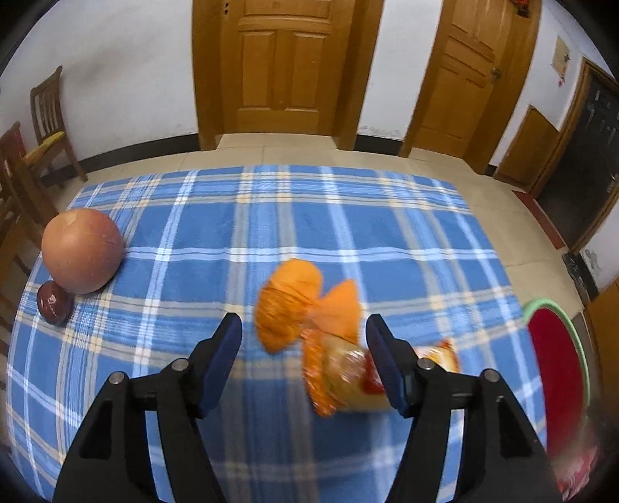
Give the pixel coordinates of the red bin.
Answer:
(557, 372)

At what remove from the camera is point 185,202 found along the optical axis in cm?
20.4

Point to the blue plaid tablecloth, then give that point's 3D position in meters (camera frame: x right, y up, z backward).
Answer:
(271, 217), at (-0.030, 0.033, -0.201)

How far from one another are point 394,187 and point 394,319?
157 mm

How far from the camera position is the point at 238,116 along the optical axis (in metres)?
1.34

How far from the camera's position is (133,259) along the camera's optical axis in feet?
0.53

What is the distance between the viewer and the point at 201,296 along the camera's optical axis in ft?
0.49

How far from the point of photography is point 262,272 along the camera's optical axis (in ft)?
0.55

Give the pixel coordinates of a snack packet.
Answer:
(348, 377)

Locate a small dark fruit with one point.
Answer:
(54, 303)

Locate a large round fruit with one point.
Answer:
(82,250)

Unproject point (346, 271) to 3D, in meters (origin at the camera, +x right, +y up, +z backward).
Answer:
(0.029, -0.011, -0.175)

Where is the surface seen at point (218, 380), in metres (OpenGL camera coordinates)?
(-0.034, -0.047, -0.078)

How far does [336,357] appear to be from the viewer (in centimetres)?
11.9

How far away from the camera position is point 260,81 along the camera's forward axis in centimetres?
116.9

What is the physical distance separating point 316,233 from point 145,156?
1.60m

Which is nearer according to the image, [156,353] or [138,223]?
[156,353]

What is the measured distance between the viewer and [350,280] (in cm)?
15.5

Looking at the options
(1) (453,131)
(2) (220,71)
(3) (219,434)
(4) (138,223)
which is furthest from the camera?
(1) (453,131)

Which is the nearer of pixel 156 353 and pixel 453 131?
pixel 156 353

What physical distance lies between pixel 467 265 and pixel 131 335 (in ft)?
0.94

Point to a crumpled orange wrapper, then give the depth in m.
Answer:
[294, 306], 0.132 m

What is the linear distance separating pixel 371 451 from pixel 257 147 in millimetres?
1511
